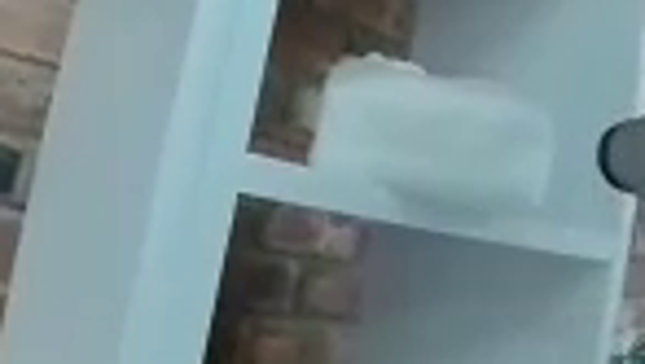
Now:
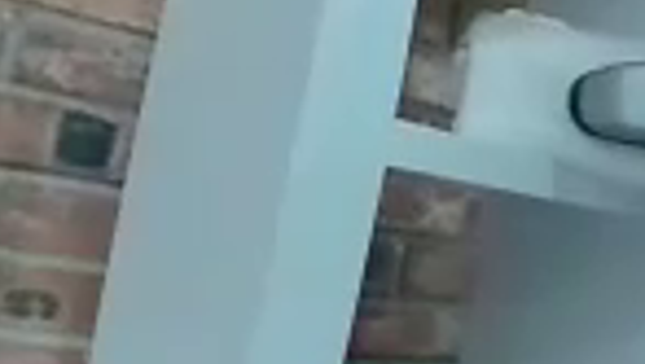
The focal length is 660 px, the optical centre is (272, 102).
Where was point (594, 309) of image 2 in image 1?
[463, 324]
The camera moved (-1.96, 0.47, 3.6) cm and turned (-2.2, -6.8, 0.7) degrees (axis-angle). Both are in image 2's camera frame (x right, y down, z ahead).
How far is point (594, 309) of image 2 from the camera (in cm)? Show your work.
Same point in image 1: (463, 324)
Lens distortion: too large to triangulate
Depth by eye ≈ 39.0 cm
